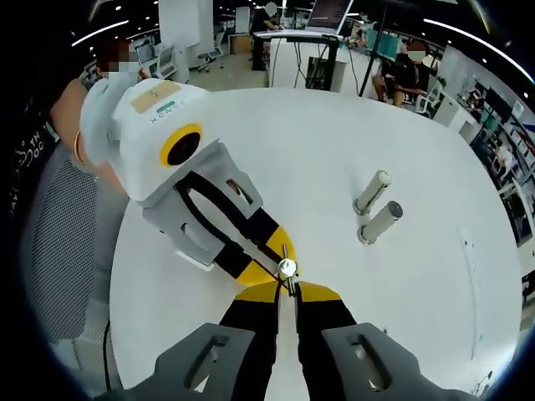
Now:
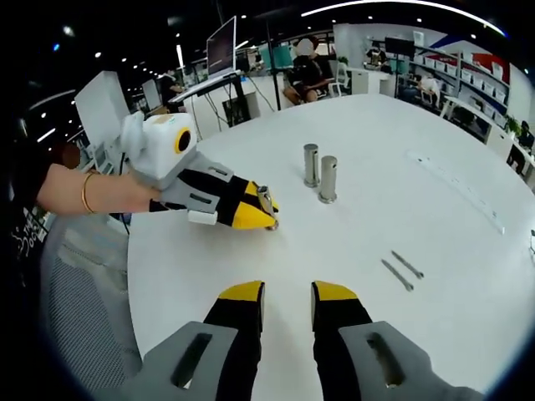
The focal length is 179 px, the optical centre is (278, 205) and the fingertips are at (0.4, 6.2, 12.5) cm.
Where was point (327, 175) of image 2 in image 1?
[383, 222]
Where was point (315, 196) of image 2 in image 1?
[355, 228]
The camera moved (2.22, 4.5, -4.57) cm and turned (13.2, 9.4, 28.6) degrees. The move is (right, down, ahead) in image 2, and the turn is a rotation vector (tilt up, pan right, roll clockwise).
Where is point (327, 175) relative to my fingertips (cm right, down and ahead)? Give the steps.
In image 1: (383, 222)
Lens distortion: large, but it mostly cancels out here
Without the rotation = (383, 222) rotated by (-13.2, -9.4, -28.6) degrees = (354, 217)
Shift in y = 217 - 175 = 42 px
Pixels from centre = 217 - 205 = 12 px
Depth = (focal length * move down - pixels from centre * move ahead) / shift = (179 * 4.5 - 12 * (-4.57)) / 42 = (805.5 - (-54.84)) / 42 = 860.34 / 42 = 20.5 cm
Right of the camera ~ 5.9 cm
Down from the camera ~ -3.6 cm
Offset = (right, down, depth) - fingertips = (5.9, -3.6, 20.5) - (0.4, 6.2, 12.5) = (5.5, -9.8, 8.0) cm
Would the fingertips close on that exact spot? no
